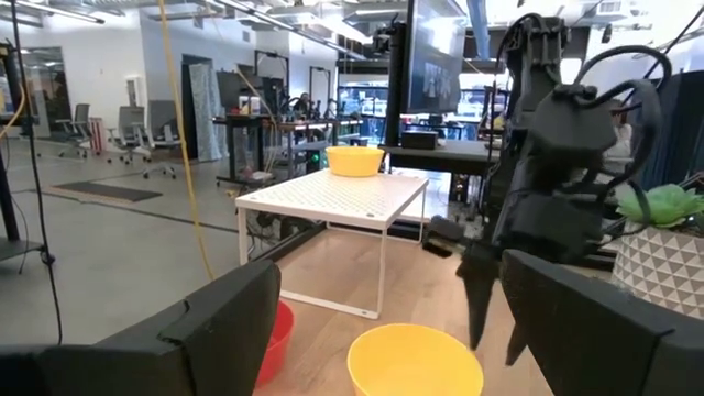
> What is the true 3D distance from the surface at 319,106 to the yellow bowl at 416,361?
about 4.6 m
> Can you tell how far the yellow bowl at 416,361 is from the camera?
about 0.4 m
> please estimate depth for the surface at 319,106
about 4.7 m
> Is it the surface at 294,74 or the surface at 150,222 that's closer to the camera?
the surface at 150,222
